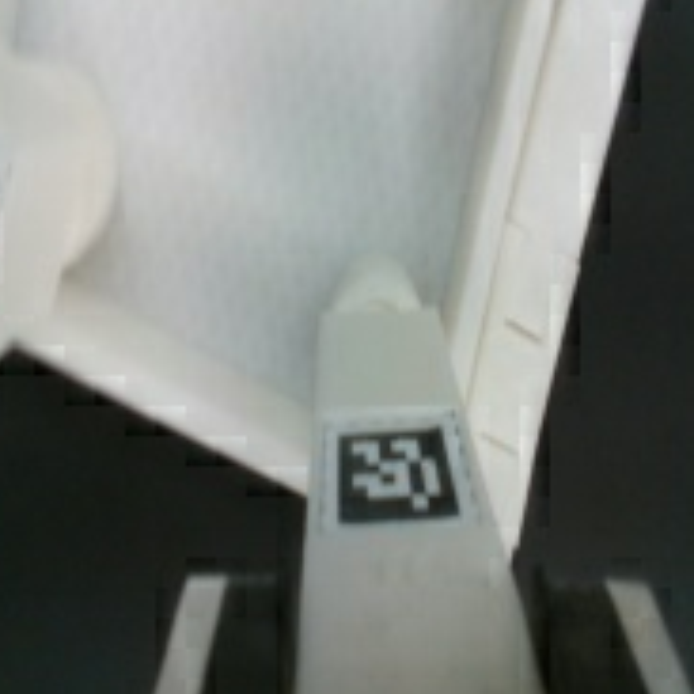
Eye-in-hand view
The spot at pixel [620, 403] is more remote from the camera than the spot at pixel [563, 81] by 4.2 cm.
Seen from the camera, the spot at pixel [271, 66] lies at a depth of 18.5 cm.
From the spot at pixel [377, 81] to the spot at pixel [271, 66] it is 3.3 cm.
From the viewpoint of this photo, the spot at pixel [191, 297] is 19.5 cm away.
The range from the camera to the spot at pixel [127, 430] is 20.4 cm.
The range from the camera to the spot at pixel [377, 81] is 18.4 cm.
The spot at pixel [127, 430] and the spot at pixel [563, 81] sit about 15.0 cm from each other.
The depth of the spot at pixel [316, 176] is 18.9 cm.
